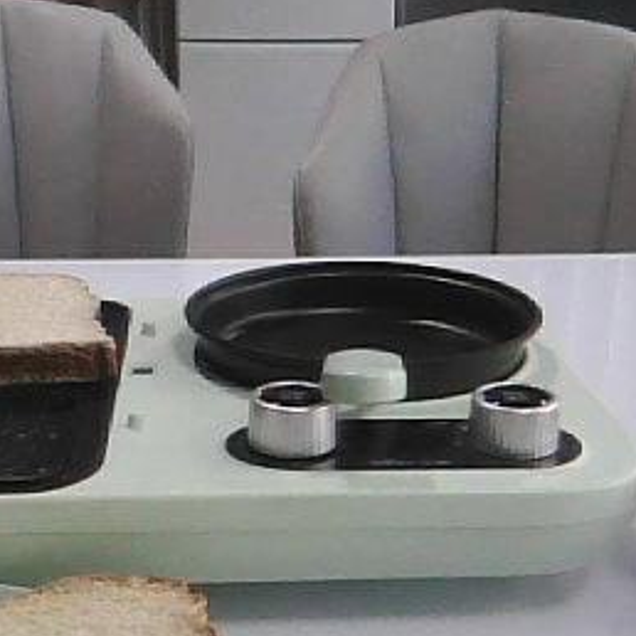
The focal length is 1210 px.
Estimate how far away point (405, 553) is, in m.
0.432
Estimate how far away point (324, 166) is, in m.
1.335
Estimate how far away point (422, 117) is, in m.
1.394
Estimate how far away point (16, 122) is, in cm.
180.1
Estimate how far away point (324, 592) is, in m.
0.483
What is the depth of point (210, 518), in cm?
42.7
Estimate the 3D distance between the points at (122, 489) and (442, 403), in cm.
14.9
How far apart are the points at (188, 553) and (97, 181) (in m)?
1.461
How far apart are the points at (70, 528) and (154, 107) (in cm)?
144.6
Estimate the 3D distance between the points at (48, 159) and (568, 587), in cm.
147.6
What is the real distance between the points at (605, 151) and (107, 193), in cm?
74.4
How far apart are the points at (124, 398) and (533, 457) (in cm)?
17.6
